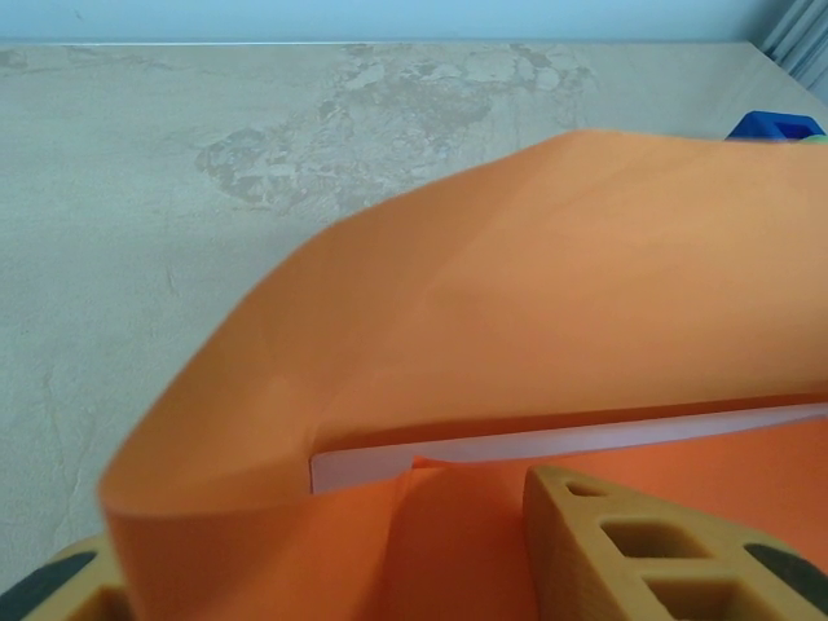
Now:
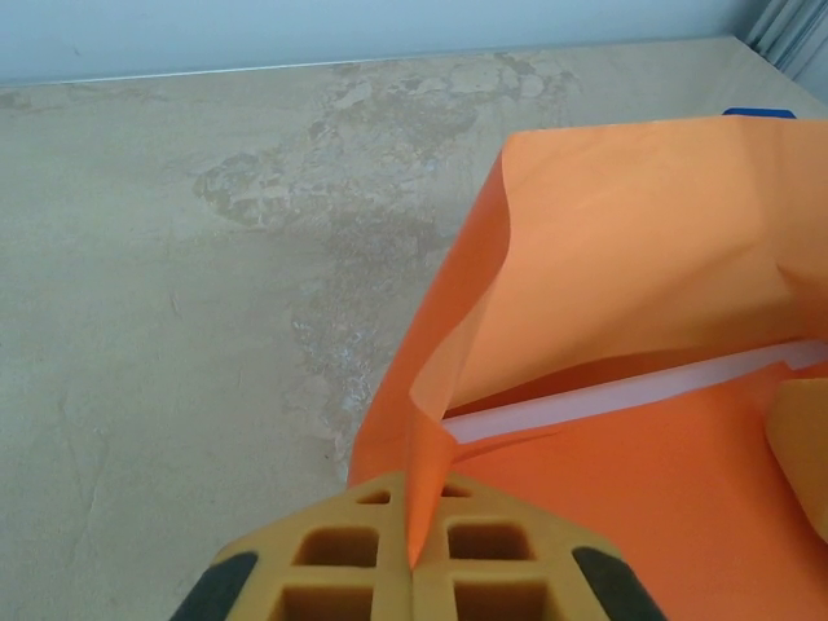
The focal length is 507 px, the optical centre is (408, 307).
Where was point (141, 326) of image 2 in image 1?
[135, 301]
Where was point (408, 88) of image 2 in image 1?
[421, 73]
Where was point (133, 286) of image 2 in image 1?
[129, 259]
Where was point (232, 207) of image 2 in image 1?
[235, 183]
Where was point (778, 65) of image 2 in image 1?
[793, 74]
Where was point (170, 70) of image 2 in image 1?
[175, 40]
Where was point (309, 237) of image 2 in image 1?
[316, 218]
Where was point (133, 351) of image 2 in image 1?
[126, 327]
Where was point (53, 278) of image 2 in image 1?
[43, 246]
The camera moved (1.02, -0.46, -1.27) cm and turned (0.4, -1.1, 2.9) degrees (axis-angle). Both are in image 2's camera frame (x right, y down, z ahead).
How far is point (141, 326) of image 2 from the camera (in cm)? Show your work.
In image 1: (135, 301)
Lens distortion: small
Without the rotation = (135, 301) rotated by (-0.4, 1.1, -2.9) degrees = (148, 318)
Parallax in y = 318 - 326 = -8 px, too small to triangulate
Depth by eye ≈ 28.6 cm
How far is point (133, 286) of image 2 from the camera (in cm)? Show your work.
In image 1: (129, 259)
Lens distortion: small
Without the rotation = (129, 259) rotated by (-0.4, 1.1, -2.9) degrees = (140, 277)
Parallax in y = 277 - 286 = -9 px, too small to triangulate
Depth by eye ≈ 30.1 cm
